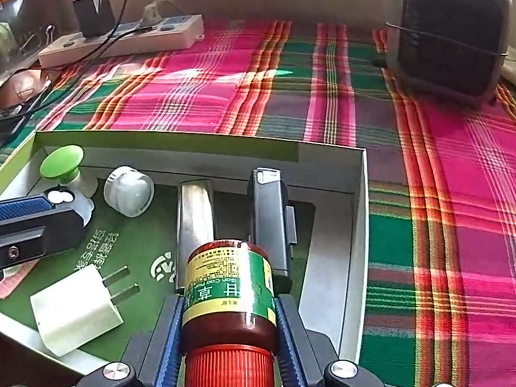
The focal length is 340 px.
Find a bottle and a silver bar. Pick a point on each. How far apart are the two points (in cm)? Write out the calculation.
Bottle: pixel (228, 321), depth ≈ 9.8 cm
Silver bar: pixel (194, 195), depth ≈ 20.0 cm
Gap across the image ≈ 4.8 cm
Depth gap = 20.0 − 9.8 = 10.2 cm
Straight-line distance = √(gap across the image² + depth gap²) = √(4.8² + 10.2²) = 11.3 cm
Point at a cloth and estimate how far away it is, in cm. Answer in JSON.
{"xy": [501, 291], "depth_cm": 14.5}
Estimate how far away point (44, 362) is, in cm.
15.3
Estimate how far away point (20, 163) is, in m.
0.230
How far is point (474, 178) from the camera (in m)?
0.202
